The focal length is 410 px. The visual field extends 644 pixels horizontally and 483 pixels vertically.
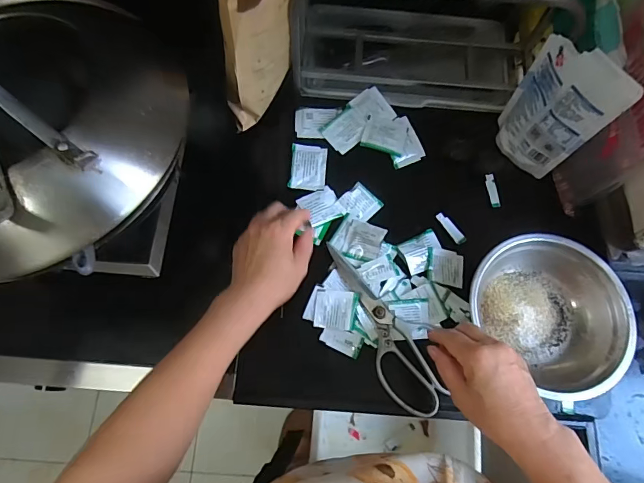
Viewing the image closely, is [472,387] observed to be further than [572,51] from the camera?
No

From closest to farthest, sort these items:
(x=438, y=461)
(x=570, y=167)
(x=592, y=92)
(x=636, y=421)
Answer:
(x=438, y=461)
(x=592, y=92)
(x=636, y=421)
(x=570, y=167)

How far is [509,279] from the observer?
525 millimetres

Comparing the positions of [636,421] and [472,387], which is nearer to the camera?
[472,387]

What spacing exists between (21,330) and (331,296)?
0.370 m

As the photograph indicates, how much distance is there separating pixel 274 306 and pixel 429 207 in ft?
1.624

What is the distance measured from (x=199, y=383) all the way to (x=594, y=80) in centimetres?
49.0

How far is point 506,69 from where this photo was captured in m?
0.621

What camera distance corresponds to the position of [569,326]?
0.514 metres

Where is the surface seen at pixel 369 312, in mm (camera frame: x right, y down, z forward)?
(58, 86, 502)

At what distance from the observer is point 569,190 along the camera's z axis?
1.814 feet

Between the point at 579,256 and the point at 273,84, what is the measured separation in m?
0.433

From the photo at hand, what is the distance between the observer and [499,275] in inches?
20.65

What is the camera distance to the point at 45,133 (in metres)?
0.330

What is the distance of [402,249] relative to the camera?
528 mm

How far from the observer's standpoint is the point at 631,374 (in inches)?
19.74

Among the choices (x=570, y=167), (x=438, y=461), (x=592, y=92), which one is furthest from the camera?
(x=570, y=167)

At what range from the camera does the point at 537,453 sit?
13.45 inches

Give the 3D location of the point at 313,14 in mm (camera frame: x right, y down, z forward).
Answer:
(-13, -353, 644)

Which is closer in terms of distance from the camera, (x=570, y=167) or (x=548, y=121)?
(x=548, y=121)

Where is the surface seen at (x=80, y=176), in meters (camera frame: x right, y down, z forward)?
(-0.234, -0.063, 0.401)

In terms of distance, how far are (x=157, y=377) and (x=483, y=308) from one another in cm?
37.7

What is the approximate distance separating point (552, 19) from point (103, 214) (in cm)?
58.5
